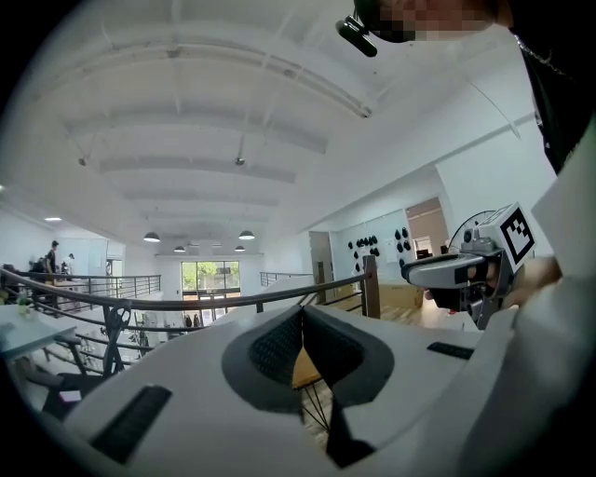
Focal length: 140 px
Nearer to camera: the point at 388,201, or the point at 245,258?

The point at 388,201.

In terms of depth, which comes first from the camera: the point at 199,224 or the point at 340,152?

The point at 340,152.

Looking at this photo, what's the depth of the point at 378,257?

About 3.66m.

From this vantage point, how far off is the point at 356,131?

About 2.03m.

How far is the point at 409,131 from where the picture was taken?

About 1.28m.

The point at 388,201 from the point at 409,131, distance?

About 1.59m.

